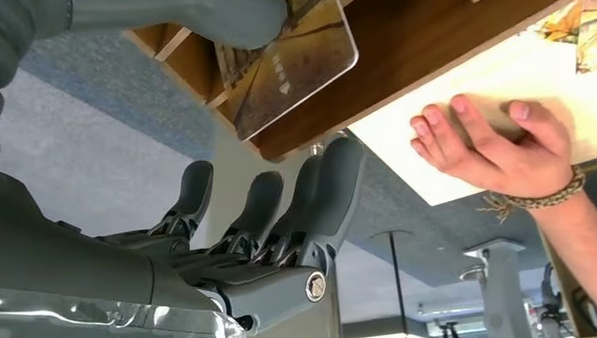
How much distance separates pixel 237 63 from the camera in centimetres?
15.3

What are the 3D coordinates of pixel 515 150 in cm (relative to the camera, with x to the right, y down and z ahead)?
(17.9, -1.5, 36.7)

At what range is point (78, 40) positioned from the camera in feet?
3.96

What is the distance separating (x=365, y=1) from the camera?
0.16 m

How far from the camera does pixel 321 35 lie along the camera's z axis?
5.08 inches

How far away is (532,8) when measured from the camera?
4.43 inches

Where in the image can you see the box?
(419, 20)

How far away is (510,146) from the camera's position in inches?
14.34

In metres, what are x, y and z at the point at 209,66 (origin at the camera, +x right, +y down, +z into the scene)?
(-0.035, -0.040, 0.171)

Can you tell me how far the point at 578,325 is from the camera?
1691 millimetres

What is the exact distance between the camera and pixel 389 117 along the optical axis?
1.268 feet
